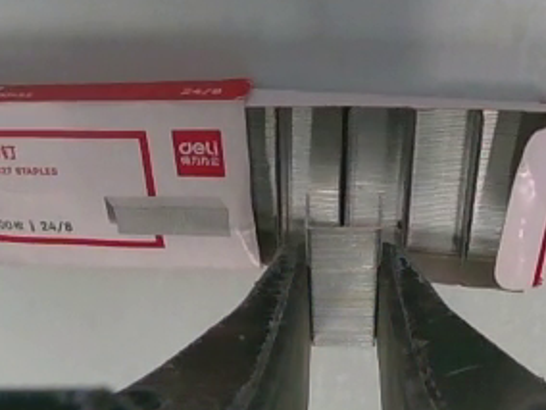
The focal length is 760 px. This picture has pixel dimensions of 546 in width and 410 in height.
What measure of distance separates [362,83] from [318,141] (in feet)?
0.048

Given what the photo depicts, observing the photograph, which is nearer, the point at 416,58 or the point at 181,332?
the point at 416,58

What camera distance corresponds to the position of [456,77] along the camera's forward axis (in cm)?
14.3

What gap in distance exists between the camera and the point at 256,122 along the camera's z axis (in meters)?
0.147

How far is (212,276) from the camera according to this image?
6.99 inches

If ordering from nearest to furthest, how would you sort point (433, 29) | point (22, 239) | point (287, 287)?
1. point (287, 287)
2. point (433, 29)
3. point (22, 239)

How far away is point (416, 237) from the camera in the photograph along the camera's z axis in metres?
0.155

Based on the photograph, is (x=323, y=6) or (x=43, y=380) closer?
(x=323, y=6)

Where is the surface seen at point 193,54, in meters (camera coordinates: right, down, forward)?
(-0.016, -0.030, 0.152)

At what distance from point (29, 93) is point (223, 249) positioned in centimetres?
5.0

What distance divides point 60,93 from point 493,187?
8.8 centimetres

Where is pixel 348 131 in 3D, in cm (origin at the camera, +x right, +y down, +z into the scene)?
(1.5, -1.4, 14.6)

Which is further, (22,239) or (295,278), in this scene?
(22,239)

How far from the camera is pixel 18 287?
0.624 feet

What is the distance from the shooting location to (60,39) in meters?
0.156

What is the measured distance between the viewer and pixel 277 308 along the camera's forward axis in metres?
0.108

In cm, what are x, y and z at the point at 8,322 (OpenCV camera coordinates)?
(-6.5, 2.9, 19.6)

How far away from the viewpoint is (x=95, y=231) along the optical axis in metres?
0.163

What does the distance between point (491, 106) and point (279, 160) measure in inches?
1.68

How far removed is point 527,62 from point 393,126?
0.028 meters

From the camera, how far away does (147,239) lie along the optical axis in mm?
162

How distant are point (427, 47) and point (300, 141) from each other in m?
0.031

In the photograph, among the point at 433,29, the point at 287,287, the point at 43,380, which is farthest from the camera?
the point at 43,380
